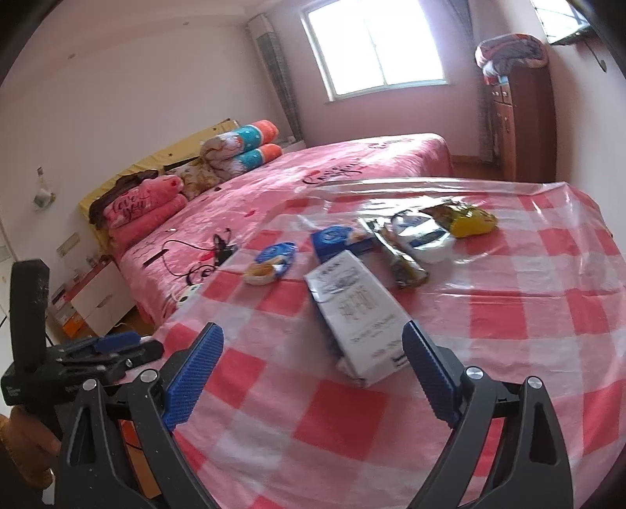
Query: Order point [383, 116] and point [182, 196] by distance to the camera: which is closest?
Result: point [182, 196]
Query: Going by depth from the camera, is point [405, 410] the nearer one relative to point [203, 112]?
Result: yep
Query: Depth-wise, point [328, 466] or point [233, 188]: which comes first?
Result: point [328, 466]
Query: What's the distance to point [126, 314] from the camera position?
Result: around 1.44 m
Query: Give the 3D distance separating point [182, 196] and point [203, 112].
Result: around 1.22 m
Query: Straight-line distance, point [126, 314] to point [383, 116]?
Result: around 3.10 m
